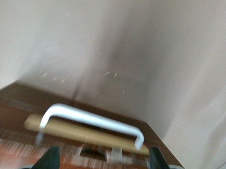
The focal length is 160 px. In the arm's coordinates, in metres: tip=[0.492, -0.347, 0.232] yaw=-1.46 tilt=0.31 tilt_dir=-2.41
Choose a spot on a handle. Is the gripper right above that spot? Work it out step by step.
Handle: at (91, 121)
Going straight down, the gripper lands at: (98, 116)
Gap right in the picture ~ -0.010 m
Gap up in the picture ~ -0.004 m
Picture right, in the arm's axes = (cos(yaw), sin(yaw)) = (cos(-1.46), sin(-1.46)) = (0.111, -0.994)
Picture up, in the arm's axes = (-sin(yaw), cos(yaw)) = (0.994, 0.111)
Move = gap right * picture right + gap up * picture up = -0.010 * (0.111, -0.994) + (-0.004) * (0.994, 0.111) = (-0.005, 0.009) m
Goal = tip + move = (0.492, -0.347) + (-0.005, 0.009) = (0.487, -0.338) m
Distance to move = sqrt((-0.005)**2 + 0.009**2) = 0.010 m
Lined up (within 0.02 m)? 0.010 < 0.02, so yes
